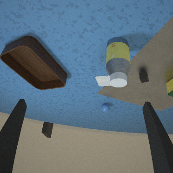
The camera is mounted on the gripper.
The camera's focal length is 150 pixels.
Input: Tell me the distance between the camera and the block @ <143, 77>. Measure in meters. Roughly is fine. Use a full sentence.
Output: The depth of the block @ <143, 77> is 0.35 m.
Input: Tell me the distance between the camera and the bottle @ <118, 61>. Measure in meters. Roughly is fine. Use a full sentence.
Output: The depth of the bottle @ <118, 61> is 0.24 m.
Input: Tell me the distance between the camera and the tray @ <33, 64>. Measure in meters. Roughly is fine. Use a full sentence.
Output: The depth of the tray @ <33, 64> is 0.38 m.
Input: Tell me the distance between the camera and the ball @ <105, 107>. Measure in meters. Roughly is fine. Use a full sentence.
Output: The depth of the ball @ <105, 107> is 0.54 m.
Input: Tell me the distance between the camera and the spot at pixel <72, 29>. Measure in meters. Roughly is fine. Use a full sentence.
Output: The depth of the spot at pixel <72, 29> is 0.27 m.
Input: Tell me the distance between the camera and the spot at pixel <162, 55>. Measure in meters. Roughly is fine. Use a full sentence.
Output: The depth of the spot at pixel <162, 55> is 0.30 m.
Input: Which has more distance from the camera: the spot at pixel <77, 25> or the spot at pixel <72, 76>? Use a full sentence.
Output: Between the spot at pixel <72, 76> and the spot at pixel <77, 25>, the greater distance from the camera belongs to the spot at pixel <72, 76>.
